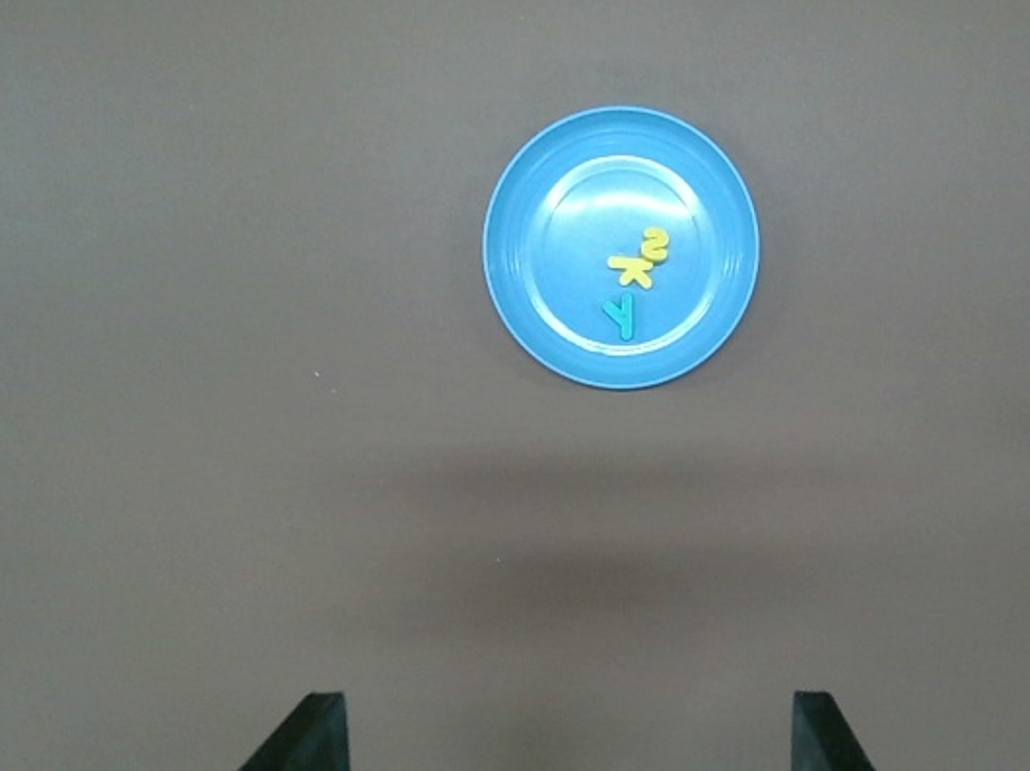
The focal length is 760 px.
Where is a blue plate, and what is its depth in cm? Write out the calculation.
Location: (556, 210)
Endpoints: (621, 107), (621, 389)
Apparent size = 389 - 107 = 282 px
Actual size ≈ 19.9 cm
Distance = focal length * actual size / apparent size = 760 * 19.9 / 282 = 53.6 cm
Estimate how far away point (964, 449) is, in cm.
58.9
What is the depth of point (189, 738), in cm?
63.4
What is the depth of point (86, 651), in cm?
62.0
